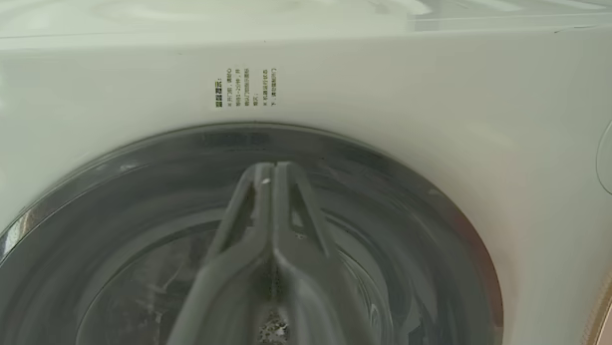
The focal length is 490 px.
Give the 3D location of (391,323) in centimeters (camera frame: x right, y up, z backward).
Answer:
(8.2, -14.4, -47.4)

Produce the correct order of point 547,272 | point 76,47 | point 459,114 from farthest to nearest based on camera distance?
point 547,272 → point 459,114 → point 76,47

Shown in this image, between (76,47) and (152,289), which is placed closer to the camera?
(76,47)

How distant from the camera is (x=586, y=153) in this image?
0.450 metres

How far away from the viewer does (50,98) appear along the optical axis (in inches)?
13.99

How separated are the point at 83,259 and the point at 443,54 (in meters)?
0.339

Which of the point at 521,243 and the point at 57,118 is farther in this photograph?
the point at 521,243

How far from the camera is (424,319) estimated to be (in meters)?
0.472

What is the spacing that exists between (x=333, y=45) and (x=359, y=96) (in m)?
0.046

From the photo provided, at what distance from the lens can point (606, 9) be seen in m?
0.506

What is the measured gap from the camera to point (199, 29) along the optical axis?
0.401 metres

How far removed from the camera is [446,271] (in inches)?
17.66

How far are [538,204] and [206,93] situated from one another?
318mm

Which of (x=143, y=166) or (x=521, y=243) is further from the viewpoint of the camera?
(x=521, y=243)

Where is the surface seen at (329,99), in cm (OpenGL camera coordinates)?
(1.9, 5.9, -39.1)

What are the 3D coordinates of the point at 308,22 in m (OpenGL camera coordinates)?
(0.002, 0.133, -0.434)

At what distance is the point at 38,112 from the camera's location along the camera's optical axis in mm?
357

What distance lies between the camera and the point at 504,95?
41.6 centimetres

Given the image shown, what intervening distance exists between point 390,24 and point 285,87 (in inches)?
4.53

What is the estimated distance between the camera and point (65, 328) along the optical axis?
1.411 feet

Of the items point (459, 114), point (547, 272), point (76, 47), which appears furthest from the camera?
point (547, 272)

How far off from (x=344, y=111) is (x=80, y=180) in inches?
8.34

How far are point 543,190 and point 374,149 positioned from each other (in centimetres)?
17.9
